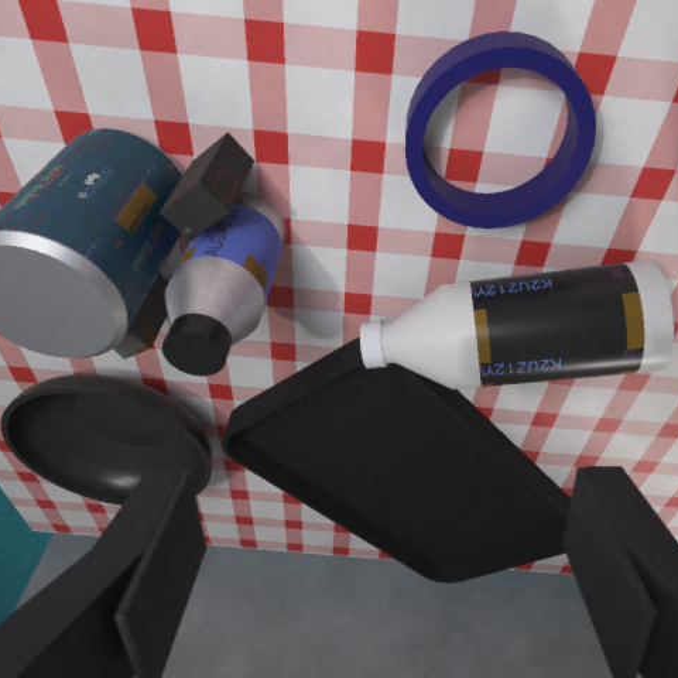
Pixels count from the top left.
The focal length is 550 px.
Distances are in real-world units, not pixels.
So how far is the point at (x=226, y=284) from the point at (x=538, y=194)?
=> 17.1 centimetres
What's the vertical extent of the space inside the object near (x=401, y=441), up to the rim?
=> 2.3 centimetres
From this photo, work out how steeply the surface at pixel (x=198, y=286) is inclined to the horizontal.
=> 62°
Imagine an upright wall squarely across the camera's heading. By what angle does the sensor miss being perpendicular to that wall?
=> 44°
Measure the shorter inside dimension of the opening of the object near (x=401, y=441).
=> 18.3 centimetres
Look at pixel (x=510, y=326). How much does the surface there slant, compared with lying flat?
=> 47°
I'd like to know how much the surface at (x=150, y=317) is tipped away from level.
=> 90°
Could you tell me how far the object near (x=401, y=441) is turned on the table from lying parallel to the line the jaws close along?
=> 51°
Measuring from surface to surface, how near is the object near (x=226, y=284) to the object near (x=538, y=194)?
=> 8.6 centimetres
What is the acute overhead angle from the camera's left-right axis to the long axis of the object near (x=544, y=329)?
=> 14°
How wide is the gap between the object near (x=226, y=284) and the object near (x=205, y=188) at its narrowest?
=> 0.4 centimetres
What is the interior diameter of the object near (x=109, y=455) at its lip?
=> 15.5 centimetres
